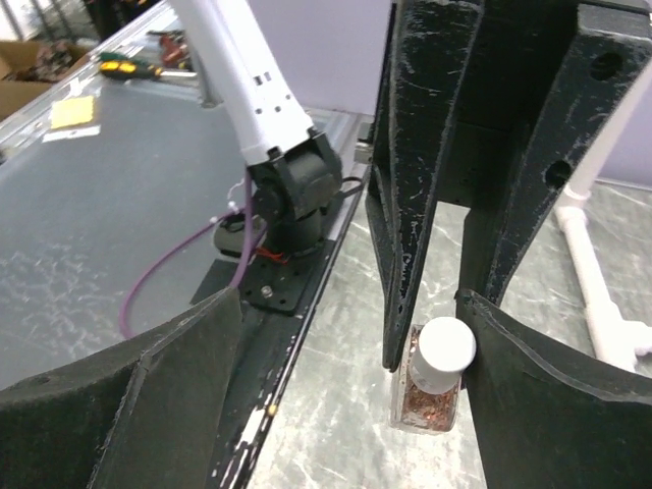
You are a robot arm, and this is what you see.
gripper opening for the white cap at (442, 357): 1.4 cm
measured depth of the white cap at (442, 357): 11.7 cm
